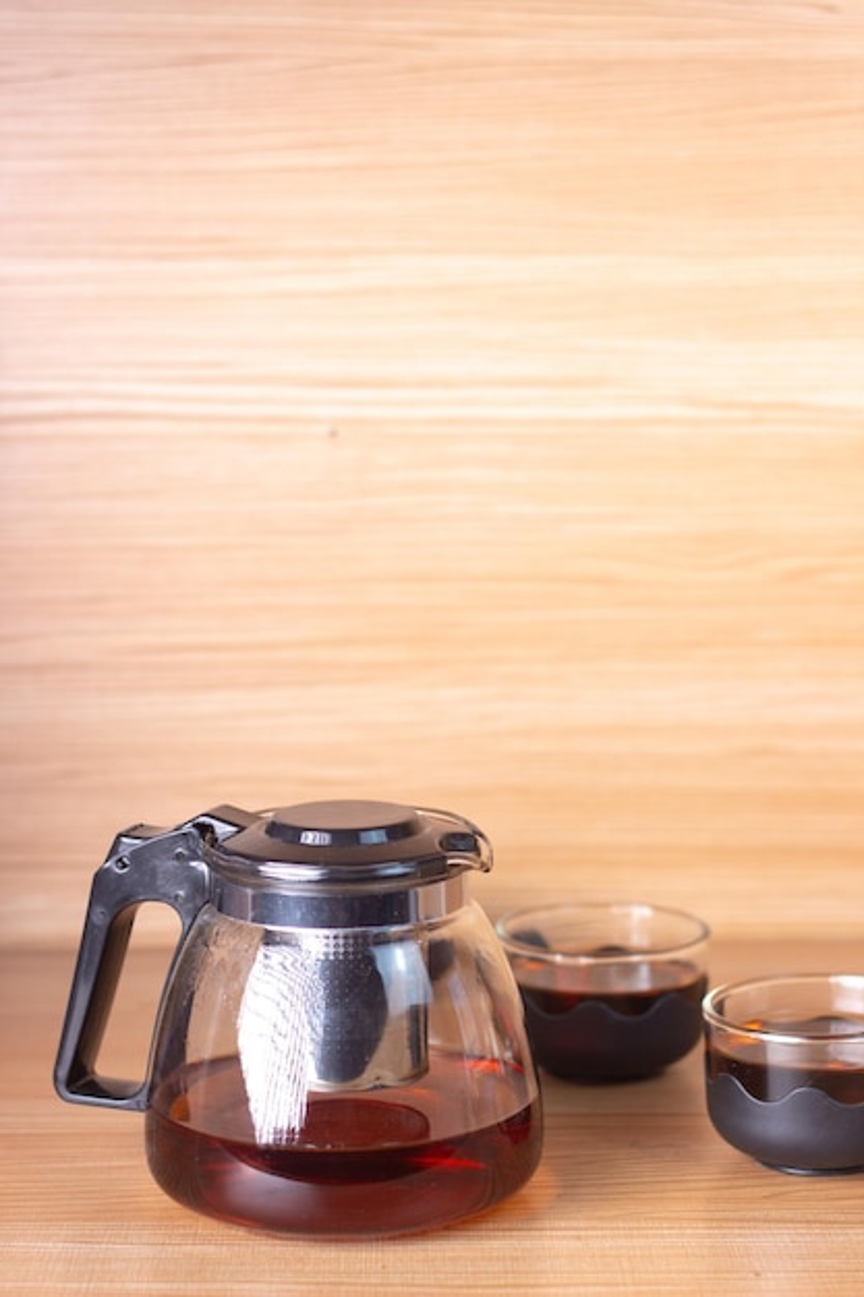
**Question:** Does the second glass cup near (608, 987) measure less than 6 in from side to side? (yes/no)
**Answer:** yes

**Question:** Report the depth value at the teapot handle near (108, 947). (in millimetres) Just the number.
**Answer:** 819

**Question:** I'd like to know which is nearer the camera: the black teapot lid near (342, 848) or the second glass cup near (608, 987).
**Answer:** black teapot lid

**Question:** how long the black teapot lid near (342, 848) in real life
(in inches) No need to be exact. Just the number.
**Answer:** 4

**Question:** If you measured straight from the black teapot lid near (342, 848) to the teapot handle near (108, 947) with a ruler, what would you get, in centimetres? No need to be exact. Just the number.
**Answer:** 10

